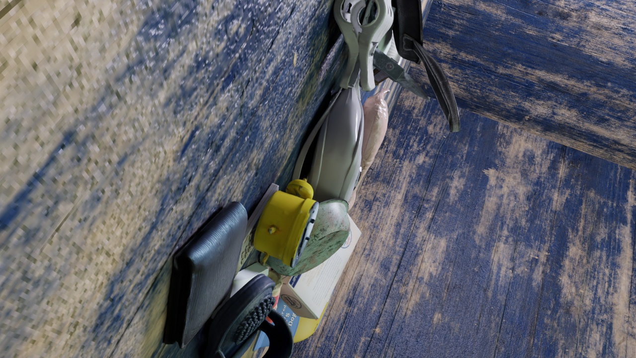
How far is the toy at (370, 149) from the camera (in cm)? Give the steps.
Edge pixels: (368, 97), (351, 208)
Actual size across the view ≈ 23.4 cm
Size in pixels = sqrt((368 - 351)^2 + (208 - 97)^2) = 112 px
Focal length ≈ 460 px
Distance from the camera = focal length * actual size / size in pixels = 460 * 23.4 / 112 = 96.1 cm
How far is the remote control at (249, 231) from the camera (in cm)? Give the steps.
Edge pixels: (272, 183), (236, 272)
Actual size across the view ≈ 11.1 cm
Size in pixels = sqrt((272 - 236)^2 + (272 - 183)^2) = 96 px
Distance from the camera = focal length * actual size / size in pixels = 460 * 11.1 / 96 = 53.2 cm
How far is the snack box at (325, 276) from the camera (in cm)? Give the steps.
Edge pixels: (349, 215), (300, 316)
Actual size across the view ≈ 21.0 cm
Size in pixels = sqrt((349 - 300)^2 + (316 - 215)^2) = 112 px
Distance from the camera = focal length * actual size / size in pixels = 460 * 21.0 / 112 = 86.2 cm
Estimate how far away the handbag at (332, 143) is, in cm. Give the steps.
Edge pixels: (359, 88), (315, 199)
Actual size across the view ≈ 19.6 cm
Size in pixels = sqrt((359 - 315)^2 + (199 - 88)^2) = 119 px
Distance from the camera = focal length * actual size / size in pixels = 460 * 19.6 / 119 = 75.8 cm
